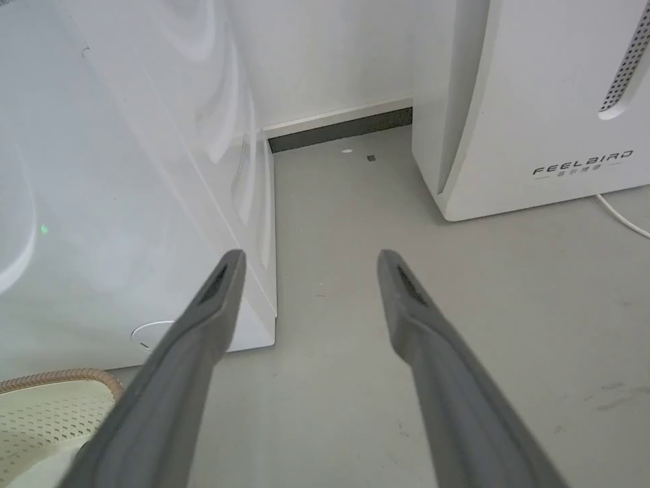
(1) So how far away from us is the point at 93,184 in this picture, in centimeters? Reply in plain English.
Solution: The distance between the lens and the point at 93,184 is 23.0 centimeters.
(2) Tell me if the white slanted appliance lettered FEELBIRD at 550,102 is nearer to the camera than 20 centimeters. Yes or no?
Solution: no
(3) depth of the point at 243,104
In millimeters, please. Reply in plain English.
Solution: The point at 243,104 lies at roughly 560 millimeters from the camera.
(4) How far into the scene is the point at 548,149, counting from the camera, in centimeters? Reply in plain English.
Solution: The point at 548,149 has a depth from the camera of 47.2 centimeters.
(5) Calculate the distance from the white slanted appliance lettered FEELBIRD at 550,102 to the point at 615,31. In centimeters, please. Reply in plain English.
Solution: The distance of the white slanted appliance lettered FEELBIRD at 550,102 from the point at 615,31 is about 8.6 centimeters.
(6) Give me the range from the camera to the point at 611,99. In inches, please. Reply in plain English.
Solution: The point at 611,99 appears at a camera distance of 16.3 inches.
